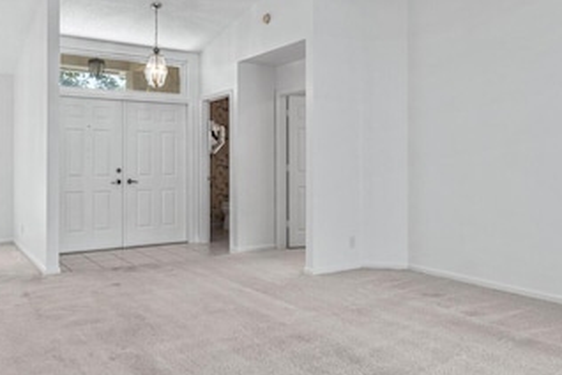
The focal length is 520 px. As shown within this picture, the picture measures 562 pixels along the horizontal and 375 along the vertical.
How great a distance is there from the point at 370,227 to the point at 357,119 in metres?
1.17

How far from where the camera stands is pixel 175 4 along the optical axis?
581cm

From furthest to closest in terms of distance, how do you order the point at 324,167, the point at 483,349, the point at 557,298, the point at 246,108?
the point at 246,108, the point at 324,167, the point at 557,298, the point at 483,349

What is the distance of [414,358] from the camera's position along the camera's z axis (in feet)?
10.3

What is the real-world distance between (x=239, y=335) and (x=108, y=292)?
1.67 metres

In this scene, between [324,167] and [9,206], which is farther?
[9,206]

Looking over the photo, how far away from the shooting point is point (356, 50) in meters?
5.48

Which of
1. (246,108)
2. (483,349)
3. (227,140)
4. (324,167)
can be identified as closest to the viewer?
(483,349)

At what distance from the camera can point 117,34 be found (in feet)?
21.3

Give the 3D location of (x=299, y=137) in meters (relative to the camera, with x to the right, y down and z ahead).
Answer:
(0.24, -0.70, 6.94)

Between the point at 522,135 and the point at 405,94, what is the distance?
134cm

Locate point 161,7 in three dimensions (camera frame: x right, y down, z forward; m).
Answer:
(-1.41, -2.12, 5.86)

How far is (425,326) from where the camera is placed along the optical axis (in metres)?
3.72

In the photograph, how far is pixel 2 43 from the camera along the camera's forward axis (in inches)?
250

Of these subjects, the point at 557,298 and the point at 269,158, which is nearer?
the point at 557,298

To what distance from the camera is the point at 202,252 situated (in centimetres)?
667

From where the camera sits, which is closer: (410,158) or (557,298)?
(557,298)

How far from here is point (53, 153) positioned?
17.0 ft

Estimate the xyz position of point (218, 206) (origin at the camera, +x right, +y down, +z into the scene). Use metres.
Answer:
(-1.11, 0.30, 8.96)

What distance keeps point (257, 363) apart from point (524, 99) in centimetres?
324

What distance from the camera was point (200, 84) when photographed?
24.2 ft

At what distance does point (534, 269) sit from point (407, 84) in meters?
2.19

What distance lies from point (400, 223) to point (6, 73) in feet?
19.2
